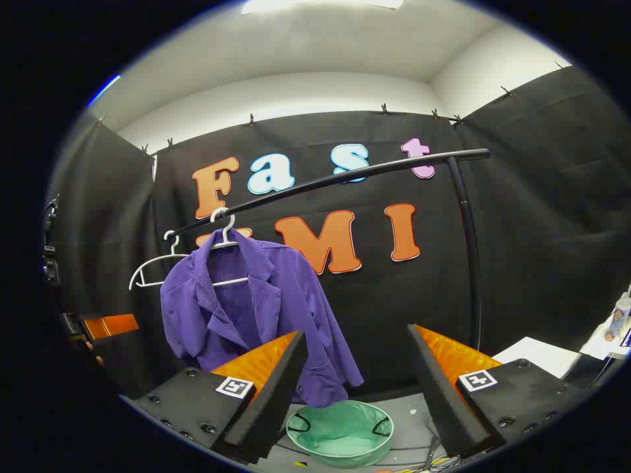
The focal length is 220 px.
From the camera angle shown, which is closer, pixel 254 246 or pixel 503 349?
pixel 254 246

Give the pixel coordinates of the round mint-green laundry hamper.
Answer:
[340,430]

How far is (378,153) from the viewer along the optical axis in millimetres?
1033

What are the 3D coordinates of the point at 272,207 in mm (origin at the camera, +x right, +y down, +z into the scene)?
(-211, -159, 993)

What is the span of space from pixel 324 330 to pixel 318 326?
0.02m

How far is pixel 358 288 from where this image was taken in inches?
38.56

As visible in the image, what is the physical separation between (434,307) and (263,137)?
143.3 centimetres

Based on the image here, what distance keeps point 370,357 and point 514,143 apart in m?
1.62

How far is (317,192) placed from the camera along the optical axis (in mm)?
1014

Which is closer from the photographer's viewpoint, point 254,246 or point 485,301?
point 254,246

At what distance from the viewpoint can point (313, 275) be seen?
0.55 metres

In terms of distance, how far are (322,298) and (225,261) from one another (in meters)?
0.28

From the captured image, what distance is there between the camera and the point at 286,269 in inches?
20.67

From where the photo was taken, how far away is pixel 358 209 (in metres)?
1.00

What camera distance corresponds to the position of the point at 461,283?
3.115ft

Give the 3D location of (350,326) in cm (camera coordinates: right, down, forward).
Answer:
(16.3, 52.8, 97.7)

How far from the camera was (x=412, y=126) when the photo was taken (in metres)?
1.04
